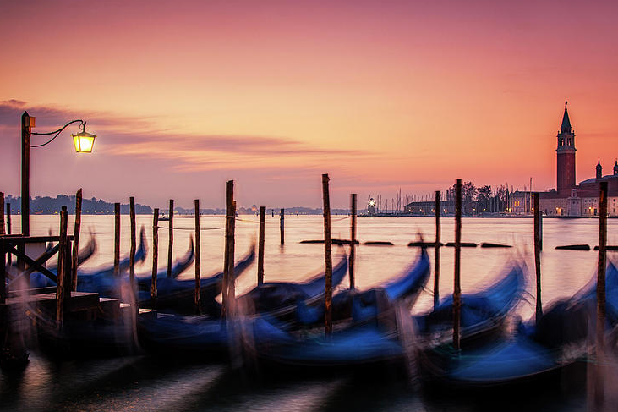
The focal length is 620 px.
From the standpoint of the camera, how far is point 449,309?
9.14 m

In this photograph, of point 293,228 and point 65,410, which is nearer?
point 65,410

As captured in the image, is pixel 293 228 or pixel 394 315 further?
pixel 293 228

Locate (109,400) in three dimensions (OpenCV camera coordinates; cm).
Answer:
(-196, 192, 614)

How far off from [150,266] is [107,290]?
1049 cm

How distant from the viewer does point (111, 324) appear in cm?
811

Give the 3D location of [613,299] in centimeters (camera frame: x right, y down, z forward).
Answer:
(439, 134, 880)

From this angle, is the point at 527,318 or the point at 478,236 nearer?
the point at 527,318

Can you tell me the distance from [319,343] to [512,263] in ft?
14.7

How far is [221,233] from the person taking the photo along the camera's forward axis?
5112 centimetres

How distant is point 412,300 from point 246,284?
22.6 ft

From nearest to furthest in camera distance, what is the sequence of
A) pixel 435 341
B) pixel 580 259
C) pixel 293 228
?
pixel 435 341 → pixel 580 259 → pixel 293 228

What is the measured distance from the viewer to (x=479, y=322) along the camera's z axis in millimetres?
8314

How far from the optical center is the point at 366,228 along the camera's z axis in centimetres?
6190

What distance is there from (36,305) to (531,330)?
6177mm

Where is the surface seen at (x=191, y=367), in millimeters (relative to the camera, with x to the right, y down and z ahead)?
(-1383, 1904, 7318)

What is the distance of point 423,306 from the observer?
11.9 m

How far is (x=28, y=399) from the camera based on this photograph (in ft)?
20.2

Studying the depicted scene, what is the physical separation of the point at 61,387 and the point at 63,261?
1.46 m

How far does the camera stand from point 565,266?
2166cm

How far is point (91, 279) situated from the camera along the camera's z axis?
1268 centimetres

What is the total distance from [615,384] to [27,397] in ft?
19.2

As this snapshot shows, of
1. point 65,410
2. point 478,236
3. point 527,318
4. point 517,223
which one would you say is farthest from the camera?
point 517,223
